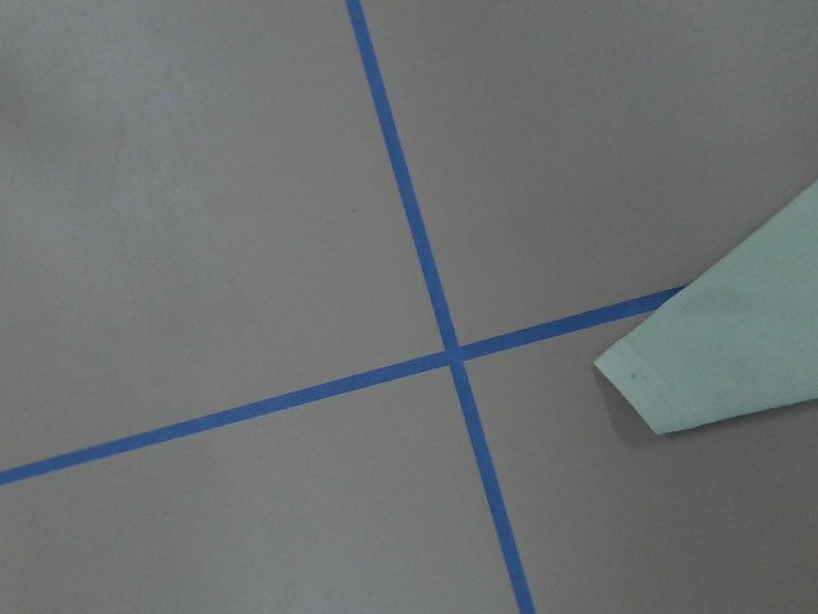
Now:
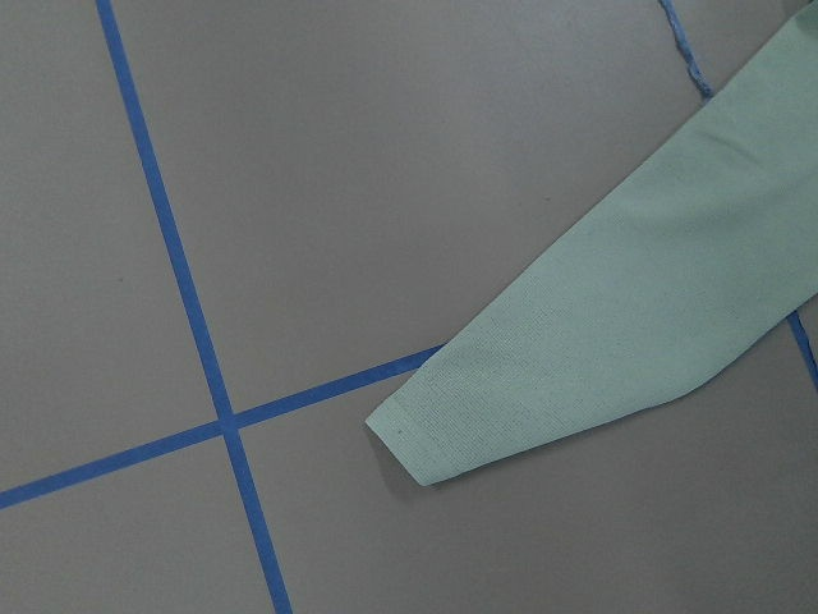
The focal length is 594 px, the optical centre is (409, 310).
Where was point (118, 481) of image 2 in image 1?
[353, 402]
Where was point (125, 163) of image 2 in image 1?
[359, 96]
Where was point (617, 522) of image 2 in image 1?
out of view
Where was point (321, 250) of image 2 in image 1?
[552, 182]
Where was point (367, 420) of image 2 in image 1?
[596, 361]
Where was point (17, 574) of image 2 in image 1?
[268, 476]
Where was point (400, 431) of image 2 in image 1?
[633, 375]
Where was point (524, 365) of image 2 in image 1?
[781, 312]
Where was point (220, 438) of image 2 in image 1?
[447, 368]
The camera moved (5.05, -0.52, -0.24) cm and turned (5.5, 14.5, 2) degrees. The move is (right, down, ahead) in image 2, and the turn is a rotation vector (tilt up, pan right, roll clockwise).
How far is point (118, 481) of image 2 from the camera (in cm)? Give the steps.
Match in image 1: (353, 402)
Lens distortion: small
With the camera's turn undone = (353, 402) rotated by (-5.5, -14.5, -2) degrees = (196, 474)
Shift in x = 196 − 118 = 78 px
Pixels from centre = 196 − 409 = -213 px
Depth = (focal length × move right − pixels from centre × move ahead) ÷ shift = (594 × 5.05 − (-213) × (-0.24)) ÷ 78 = (2999.7 − 51.12) ÷ 78 = 2948.58 ÷ 78 = 37.8 cm
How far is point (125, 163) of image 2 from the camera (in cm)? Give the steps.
Match in image 1: (359, 96)
Lens distortion: small
With the camera's turn undone = (359, 96) rotated by (-5.5, -14.5, -2) degrees = (198, 153)
Shift in x = 198 − 125 = 73 px
Pixels from centre = 198 − 409 = -211 px
Depth = (focal length × move right − pixels from centre × move ahead) ÷ shift = (594 × 5.05 − (-211) × (-0.24)) ÷ 73 = (2999.7 − 50.64) ÷ 73 = 2949.06 ÷ 73 = 40.4 cm
